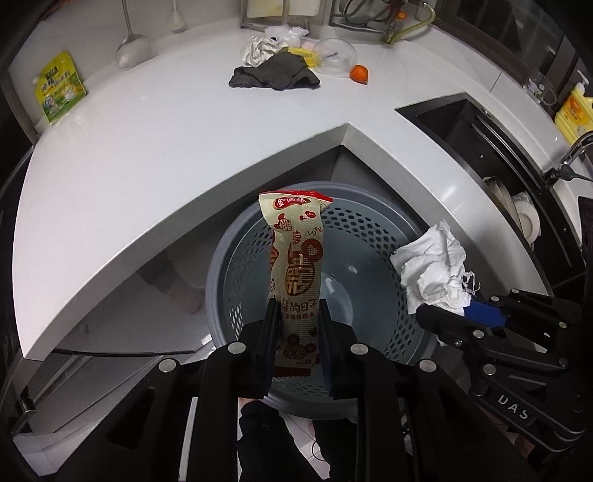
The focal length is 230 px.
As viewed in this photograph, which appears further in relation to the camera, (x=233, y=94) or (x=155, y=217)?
(x=233, y=94)

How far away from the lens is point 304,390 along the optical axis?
0.700 feet

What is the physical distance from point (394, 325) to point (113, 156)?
437 mm

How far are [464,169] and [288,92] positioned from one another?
25.1 centimetres

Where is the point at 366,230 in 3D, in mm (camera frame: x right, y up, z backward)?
(100, 25, -315)

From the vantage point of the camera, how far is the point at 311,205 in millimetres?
119

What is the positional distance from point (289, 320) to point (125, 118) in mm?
345

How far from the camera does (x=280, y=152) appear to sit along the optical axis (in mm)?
199

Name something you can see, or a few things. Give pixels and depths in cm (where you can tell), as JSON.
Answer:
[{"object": "towel", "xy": [434, 267], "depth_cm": 13.3}, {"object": "black sink", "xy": [482, 137]}, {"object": "dark rag", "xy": [274, 76], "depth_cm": 23.7}, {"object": "green pouch", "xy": [59, 89]}, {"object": "orange fruit", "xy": [360, 73], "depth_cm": 26.3}, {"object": "white counter", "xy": [167, 122], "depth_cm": 20.8}]

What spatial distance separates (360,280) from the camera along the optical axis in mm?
402

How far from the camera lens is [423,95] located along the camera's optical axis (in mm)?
300

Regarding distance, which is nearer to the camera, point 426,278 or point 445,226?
point 426,278

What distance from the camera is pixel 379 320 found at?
0.356 metres

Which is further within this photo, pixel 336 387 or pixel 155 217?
pixel 155 217

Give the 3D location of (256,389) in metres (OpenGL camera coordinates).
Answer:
(-0.013, -0.047, -0.065)

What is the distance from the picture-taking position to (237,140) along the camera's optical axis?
19.9 centimetres

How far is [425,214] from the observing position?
218mm

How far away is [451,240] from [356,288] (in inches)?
11.24
